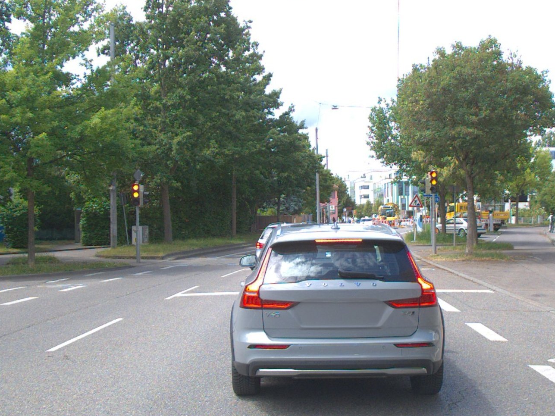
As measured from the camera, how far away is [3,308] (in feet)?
47.5

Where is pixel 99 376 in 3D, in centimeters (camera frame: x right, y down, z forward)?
(-185, 167, 724)

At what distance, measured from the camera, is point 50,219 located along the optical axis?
5281 cm

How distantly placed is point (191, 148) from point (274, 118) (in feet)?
53.0

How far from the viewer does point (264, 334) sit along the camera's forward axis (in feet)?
17.8

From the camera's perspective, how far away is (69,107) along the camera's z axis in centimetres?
2540

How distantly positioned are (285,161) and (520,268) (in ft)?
100

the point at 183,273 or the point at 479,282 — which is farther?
the point at 183,273

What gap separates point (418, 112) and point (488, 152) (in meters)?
4.55

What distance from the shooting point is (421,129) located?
2446cm

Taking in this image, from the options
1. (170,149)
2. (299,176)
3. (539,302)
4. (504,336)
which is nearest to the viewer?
(504,336)

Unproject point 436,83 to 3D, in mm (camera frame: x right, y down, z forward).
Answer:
(5448, -4048, 23779)

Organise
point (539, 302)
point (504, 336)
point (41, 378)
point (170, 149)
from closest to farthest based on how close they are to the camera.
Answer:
point (41, 378) → point (504, 336) → point (539, 302) → point (170, 149)

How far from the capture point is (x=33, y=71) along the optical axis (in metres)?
25.0

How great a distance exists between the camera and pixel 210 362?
7.68m

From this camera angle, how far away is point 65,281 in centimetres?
2170

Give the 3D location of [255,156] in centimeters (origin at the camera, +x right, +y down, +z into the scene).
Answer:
(-172, -387, 5547)

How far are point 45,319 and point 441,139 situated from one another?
15.0 meters

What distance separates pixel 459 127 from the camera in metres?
23.2

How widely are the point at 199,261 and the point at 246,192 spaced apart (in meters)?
23.4

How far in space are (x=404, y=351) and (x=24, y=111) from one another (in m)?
19.5

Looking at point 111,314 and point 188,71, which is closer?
point 111,314

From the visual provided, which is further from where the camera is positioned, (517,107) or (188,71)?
(188,71)
